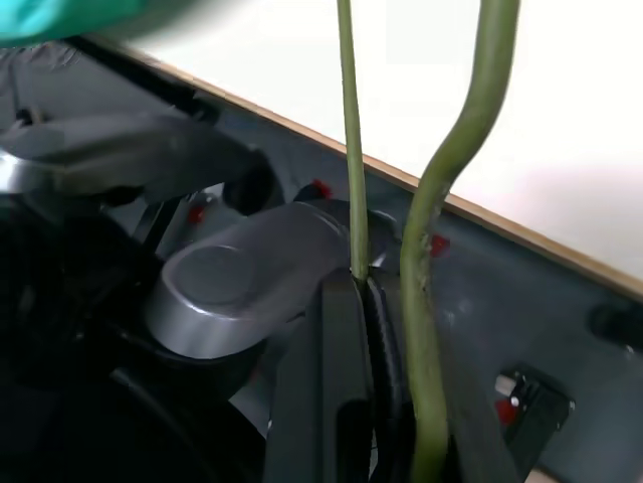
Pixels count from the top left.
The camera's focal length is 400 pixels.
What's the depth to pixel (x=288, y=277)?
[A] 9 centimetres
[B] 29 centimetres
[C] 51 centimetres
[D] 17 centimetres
[B]
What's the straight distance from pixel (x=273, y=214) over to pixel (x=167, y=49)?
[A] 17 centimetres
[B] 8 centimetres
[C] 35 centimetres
[A]
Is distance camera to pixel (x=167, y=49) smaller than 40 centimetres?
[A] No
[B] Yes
[B]
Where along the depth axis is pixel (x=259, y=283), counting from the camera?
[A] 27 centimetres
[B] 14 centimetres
[A]
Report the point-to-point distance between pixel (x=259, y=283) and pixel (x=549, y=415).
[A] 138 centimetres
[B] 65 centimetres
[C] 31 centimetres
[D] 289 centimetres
[B]
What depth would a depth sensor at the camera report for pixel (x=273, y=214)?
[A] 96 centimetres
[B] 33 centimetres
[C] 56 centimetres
[B]
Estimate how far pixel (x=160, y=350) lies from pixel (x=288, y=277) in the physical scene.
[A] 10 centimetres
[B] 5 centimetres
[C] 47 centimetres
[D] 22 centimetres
[A]
